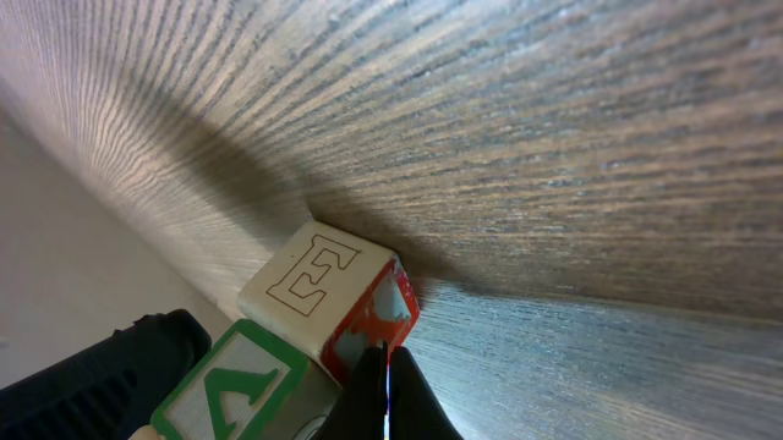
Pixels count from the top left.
<question>What would you say the width of the wooden letter cube located at (327, 295) is? No need to be exact.</question>
<answer>4cm</answer>
